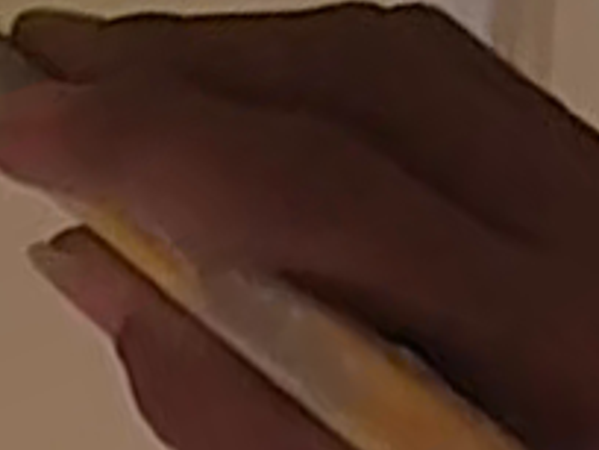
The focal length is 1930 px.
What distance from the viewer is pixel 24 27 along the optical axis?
0.284 metres

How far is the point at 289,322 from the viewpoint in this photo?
0.240 meters

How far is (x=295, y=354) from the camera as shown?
23.8 centimetres

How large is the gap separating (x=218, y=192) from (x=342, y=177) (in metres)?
0.016

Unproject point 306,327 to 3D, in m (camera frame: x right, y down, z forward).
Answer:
(0.001, 0.013, 0.238)

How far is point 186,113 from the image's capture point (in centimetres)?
25.5

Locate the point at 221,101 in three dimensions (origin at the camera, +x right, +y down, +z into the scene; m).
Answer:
(-0.010, -0.016, 0.257)

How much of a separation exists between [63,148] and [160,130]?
1.4 centimetres

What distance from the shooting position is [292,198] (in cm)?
24.9

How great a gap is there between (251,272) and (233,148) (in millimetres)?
17

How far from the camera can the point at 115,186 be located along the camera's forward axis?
0.253 meters

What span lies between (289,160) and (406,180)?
0.016 metres

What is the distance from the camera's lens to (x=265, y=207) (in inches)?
9.77

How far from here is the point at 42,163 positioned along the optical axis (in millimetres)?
259

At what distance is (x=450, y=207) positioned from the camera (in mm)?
251

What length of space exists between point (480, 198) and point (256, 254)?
0.031 metres

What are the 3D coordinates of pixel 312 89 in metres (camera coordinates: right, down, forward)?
(0.002, -0.018, 0.259)
